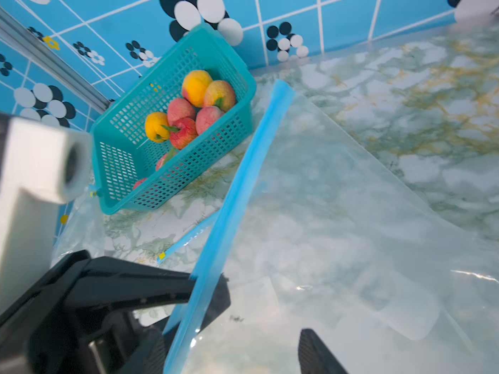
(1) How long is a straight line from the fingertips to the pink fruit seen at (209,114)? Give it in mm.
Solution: 423 mm
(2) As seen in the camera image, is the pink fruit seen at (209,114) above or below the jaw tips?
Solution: above
